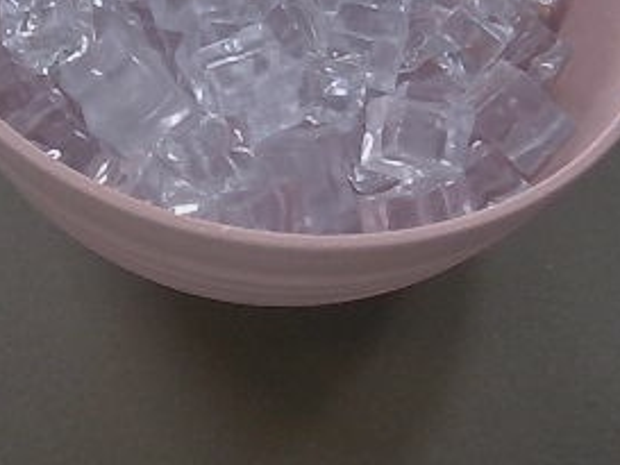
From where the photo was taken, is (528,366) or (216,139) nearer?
(216,139)

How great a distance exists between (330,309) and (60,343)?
0.265ft

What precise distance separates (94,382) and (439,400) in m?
0.100

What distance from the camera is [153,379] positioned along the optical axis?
0.991 ft

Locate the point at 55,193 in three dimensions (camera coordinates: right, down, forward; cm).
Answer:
(-5.7, -0.9, 23.5)

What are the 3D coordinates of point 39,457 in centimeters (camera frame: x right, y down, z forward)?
(-7.3, 6.1, 28.6)

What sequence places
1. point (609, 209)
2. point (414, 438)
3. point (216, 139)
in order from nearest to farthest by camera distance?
point (216, 139) → point (414, 438) → point (609, 209)

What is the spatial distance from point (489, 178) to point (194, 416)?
0.347 ft

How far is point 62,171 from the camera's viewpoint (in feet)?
0.730

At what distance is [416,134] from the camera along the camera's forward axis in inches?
11.38

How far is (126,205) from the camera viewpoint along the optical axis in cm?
22.1

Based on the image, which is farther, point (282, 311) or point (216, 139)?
point (282, 311)

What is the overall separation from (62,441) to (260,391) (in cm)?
5.7

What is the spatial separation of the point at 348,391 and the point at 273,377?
2.2 centimetres

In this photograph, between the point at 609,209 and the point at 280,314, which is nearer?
the point at 280,314

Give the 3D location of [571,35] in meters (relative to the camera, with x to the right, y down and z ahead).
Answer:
(0.077, -0.058, 0.311)

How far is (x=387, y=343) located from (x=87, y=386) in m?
0.089

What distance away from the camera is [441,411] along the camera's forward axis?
31.0 cm

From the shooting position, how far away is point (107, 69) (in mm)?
267

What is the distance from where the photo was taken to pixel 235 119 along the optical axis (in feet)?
0.905

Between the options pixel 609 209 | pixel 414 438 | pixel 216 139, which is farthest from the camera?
pixel 609 209

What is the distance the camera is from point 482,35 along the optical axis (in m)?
0.305

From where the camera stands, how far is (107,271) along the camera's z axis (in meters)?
0.318
